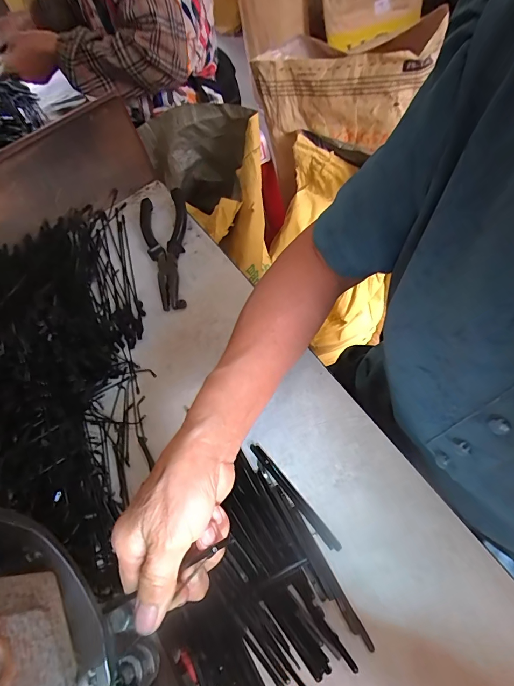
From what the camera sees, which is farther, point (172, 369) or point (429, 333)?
point (172, 369)

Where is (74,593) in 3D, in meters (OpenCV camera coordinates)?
(-0.100, 0.138, 0.194)

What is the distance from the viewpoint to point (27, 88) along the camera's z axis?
68.7 centimetres

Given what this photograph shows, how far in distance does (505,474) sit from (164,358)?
29.7 cm

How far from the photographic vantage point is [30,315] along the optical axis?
14.35 inches

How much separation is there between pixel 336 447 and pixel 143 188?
0.432m

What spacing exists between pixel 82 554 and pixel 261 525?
14.4 centimetres

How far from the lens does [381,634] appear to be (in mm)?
240

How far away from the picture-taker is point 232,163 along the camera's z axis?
0.711 meters

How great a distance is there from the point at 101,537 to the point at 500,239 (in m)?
0.345

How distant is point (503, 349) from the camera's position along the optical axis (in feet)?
0.649

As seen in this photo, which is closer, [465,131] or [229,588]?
[465,131]

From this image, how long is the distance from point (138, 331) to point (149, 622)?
26.6 cm

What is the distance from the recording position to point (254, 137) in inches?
22.98

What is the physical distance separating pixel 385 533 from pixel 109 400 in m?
0.277

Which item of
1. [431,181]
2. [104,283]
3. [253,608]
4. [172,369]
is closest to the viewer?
[431,181]

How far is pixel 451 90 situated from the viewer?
7.66 inches

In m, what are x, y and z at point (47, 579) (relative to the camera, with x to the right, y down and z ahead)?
(-0.090, 0.101, 0.152)

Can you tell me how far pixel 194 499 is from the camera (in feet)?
0.688

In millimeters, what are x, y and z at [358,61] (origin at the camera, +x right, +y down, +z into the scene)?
(202, -563, 730)

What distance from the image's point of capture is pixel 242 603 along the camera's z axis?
0.829 ft

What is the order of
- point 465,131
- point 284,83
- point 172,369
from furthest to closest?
1. point 284,83
2. point 172,369
3. point 465,131

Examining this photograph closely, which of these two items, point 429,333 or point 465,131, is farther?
point 429,333
